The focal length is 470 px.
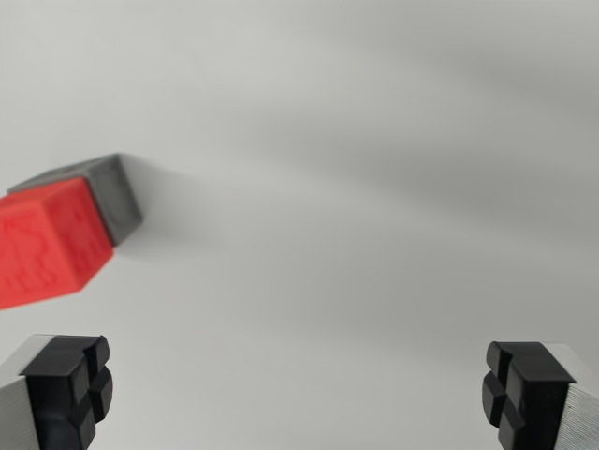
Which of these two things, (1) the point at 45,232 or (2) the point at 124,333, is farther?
(2) the point at 124,333

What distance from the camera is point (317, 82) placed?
0.33 m

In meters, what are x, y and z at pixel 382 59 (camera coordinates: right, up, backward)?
(0.051, 0.114, -0.325)

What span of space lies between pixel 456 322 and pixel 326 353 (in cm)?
11.0

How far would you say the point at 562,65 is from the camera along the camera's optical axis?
1.071 ft

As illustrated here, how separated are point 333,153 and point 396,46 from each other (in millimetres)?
83

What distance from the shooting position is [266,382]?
0.41 m

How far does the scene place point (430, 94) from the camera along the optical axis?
0.33m

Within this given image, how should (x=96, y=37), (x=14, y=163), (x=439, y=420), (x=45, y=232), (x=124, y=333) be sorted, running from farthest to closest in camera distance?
(x=439, y=420) → (x=124, y=333) → (x=14, y=163) → (x=96, y=37) → (x=45, y=232)

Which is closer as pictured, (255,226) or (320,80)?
(320,80)

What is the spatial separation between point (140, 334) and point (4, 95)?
7.99 inches

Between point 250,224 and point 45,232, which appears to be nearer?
point 45,232

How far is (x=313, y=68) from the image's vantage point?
32.7 cm

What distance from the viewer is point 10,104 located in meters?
0.33

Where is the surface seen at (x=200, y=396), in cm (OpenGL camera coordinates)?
(-9.2, -14.6, -41.0)

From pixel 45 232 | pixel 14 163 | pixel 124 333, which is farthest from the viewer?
pixel 124 333

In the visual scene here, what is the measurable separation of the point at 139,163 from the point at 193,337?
147 mm

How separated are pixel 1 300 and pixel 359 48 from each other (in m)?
0.27

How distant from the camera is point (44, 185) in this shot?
29.6 cm

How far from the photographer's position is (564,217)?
36.0cm

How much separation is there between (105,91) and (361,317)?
25.5cm

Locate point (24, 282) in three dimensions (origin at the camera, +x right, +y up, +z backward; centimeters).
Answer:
(-15.5, -3.1, -26.2)

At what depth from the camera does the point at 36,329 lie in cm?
38.8
